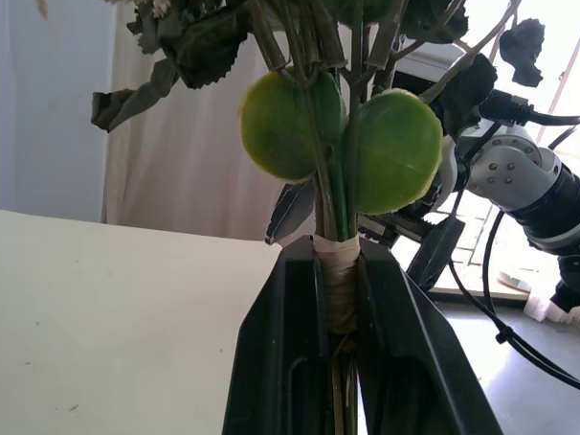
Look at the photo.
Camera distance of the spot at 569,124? Approximately 21.7 cm.
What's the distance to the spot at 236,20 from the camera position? Approximately 8.7 cm.
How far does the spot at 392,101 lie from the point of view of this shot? Approximately 8.0 cm.
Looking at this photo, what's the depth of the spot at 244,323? Approximately 7.0 cm.
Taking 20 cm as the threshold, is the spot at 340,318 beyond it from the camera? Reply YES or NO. NO.
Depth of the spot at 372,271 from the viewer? Approximately 7.7 cm.
